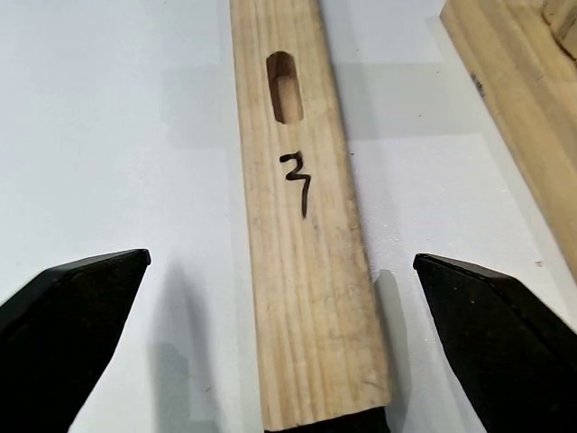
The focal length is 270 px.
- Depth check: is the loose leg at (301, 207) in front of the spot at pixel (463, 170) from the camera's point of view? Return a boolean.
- True
